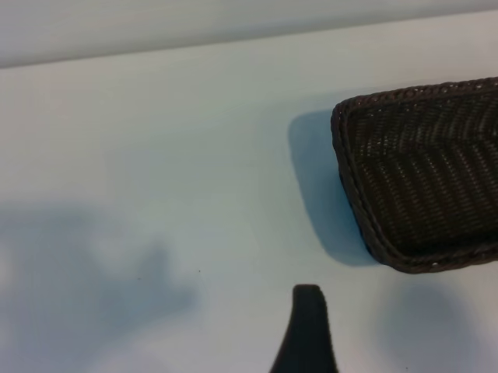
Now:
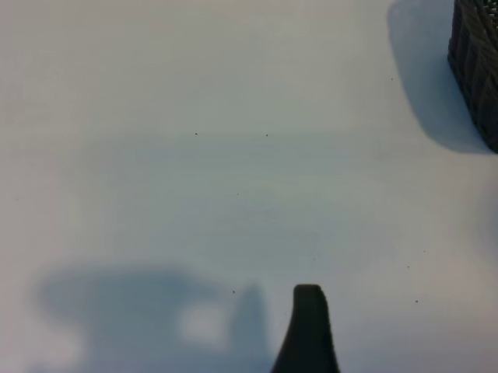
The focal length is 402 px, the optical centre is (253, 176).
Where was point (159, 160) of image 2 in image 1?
[117, 305]
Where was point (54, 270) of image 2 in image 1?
out of view
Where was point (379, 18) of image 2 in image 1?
[283, 137]
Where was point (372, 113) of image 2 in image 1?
[281, 234]
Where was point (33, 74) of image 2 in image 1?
out of view
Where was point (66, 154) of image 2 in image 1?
[39, 312]
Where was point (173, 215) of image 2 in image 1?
[135, 354]
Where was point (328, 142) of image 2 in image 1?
[249, 266]
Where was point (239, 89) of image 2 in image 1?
[175, 225]
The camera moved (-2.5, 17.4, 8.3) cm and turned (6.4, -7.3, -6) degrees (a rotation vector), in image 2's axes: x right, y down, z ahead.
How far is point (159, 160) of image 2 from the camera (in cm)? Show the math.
In image 1: (117, 305)
Lens distortion: small
Corrected for the turn = (117, 305) rotated by (-6.4, 7.3, 6) degrees = (153, 338)
Disparity in y = 338 - 160 = 178 px
Pixels from centre = 338 - 176 = 162 px
Depth = (focal length * move down - pixels from centre * move ahead) / disparity = (402 * 17.4 - 162 * 8.3) / 178 = (6994.8 - 1344.6) / 178 = 5650.2 / 178 = 31.7 cm
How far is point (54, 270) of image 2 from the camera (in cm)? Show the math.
In image 1: out of view, so can't triangulate
Depth: about 27.3 cm
